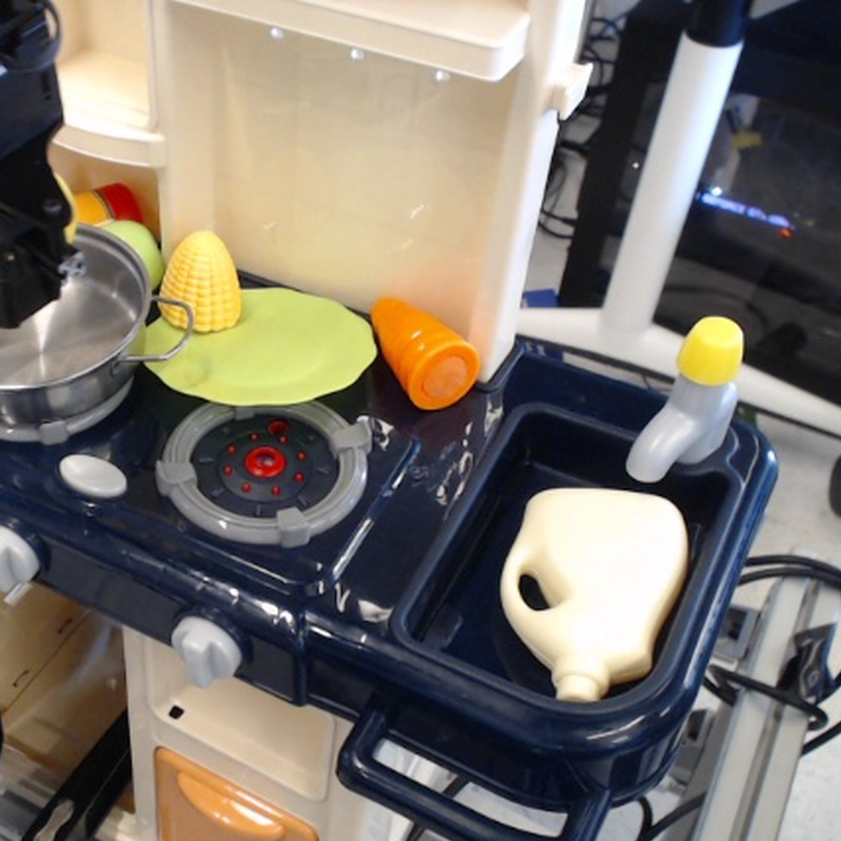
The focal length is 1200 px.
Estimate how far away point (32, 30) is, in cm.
37.9
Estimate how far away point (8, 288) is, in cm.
41.7
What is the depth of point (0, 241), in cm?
40.1
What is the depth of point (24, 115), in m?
0.398
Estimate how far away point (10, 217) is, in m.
0.402
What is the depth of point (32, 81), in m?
0.392
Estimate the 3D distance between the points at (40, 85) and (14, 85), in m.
0.011
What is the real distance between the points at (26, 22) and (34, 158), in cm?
4.5
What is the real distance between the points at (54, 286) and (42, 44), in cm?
9.1
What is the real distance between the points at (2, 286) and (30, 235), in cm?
2.2
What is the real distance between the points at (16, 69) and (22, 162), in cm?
3.1
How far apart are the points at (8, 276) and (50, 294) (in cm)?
3.8
